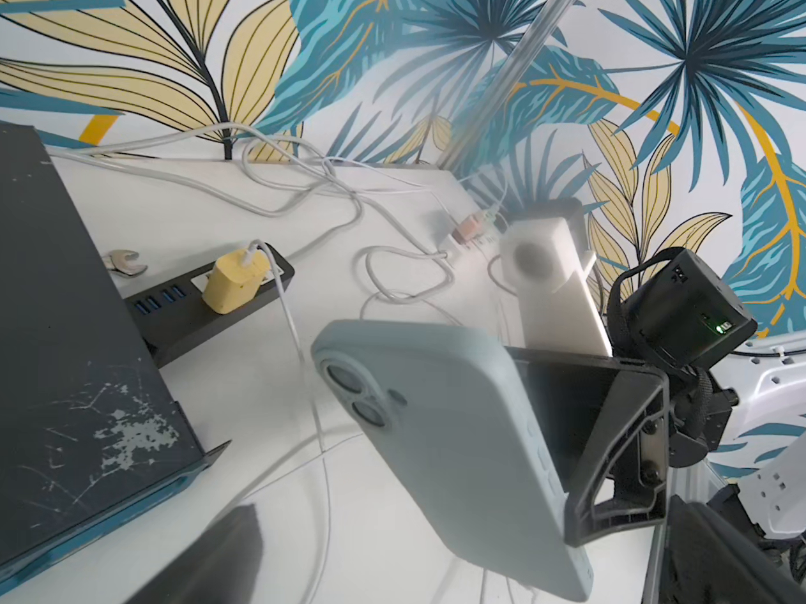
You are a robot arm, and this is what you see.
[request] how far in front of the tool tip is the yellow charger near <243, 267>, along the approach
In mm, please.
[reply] 266 mm
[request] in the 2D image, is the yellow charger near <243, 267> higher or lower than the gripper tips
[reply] higher
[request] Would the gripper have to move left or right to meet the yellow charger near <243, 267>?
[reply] left
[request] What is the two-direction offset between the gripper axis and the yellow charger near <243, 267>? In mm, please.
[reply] left 189 mm, then down 70 mm
